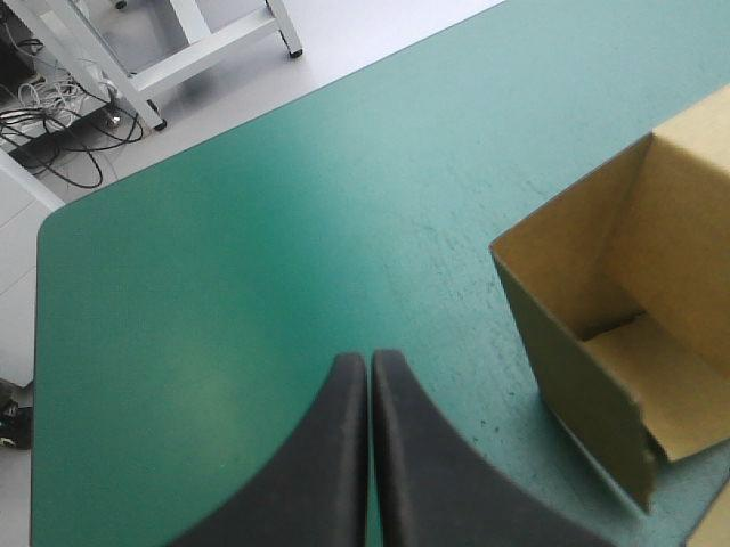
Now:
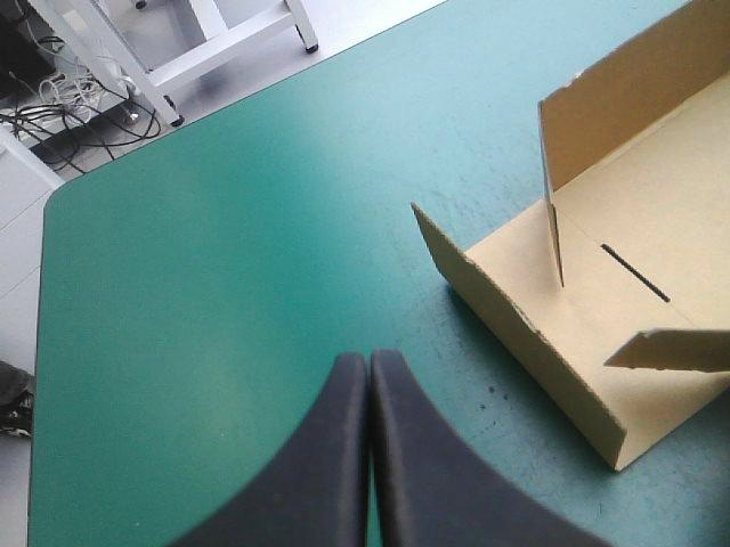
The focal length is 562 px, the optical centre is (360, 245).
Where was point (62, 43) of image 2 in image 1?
[41, 46]
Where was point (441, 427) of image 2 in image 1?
on the gripper
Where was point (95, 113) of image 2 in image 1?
[76, 117]
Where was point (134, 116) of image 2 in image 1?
[115, 120]
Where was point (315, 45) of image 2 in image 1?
[299, 50]
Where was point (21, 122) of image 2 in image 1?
out of view
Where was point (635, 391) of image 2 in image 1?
hidden
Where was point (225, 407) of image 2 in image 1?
[224, 440]
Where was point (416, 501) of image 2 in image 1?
on the gripper
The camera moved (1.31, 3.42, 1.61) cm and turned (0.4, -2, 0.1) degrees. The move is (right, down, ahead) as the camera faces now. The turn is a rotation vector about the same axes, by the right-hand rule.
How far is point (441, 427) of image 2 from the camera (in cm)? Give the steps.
Same point in image 1: it moves with the camera, so can't triangulate
Depth by eye ≈ 8.6 cm
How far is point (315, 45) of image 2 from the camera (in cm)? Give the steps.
Same point in image 1: (299, 50)
Lens distortion: small
Without the rotation = (299, 50) rotated by (-0.4, 2, -0.1) degrees = (319, 55)
Parallax in y = 55 - 45 = 10 px
Pixels from centre = 55 - 245 = -190 px
Depth = (focal length * move down - pixels from centre * move ahead) / parallax = (562 * 3.42 - (-190) * 1.61) / 10 = (1922.04 - (-305.9)) / 10 = 2227.94 / 10 = 222.8 cm
